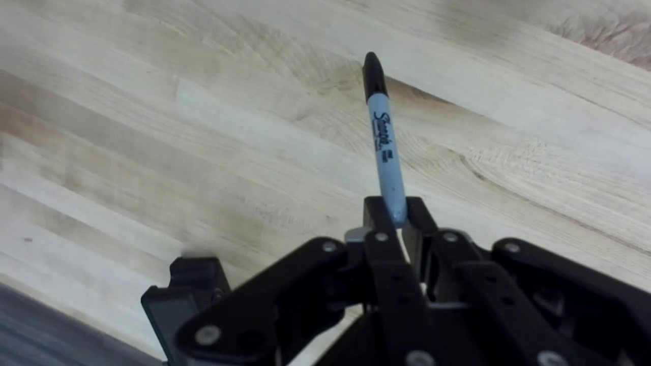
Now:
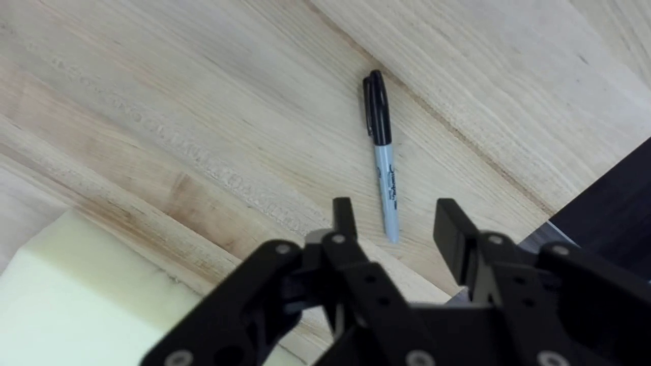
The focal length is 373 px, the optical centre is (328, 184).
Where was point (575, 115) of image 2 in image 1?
out of view
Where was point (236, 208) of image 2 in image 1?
hidden
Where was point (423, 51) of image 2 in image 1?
[609, 208]
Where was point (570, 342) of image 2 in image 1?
on the gripper
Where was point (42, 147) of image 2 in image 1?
hidden
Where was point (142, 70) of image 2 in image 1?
hidden
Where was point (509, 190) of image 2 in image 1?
out of view
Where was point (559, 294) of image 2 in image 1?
on the gripper
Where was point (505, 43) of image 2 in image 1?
out of view
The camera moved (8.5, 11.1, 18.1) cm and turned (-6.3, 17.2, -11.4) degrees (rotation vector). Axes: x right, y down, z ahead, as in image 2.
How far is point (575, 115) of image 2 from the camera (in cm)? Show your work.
Same point in image 1: out of view, so can't triangulate
Depth by eye ~ 26.5 cm
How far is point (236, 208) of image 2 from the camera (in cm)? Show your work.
Same point in image 1: hidden, so can't triangulate
Depth by eye ~ 30.6 cm
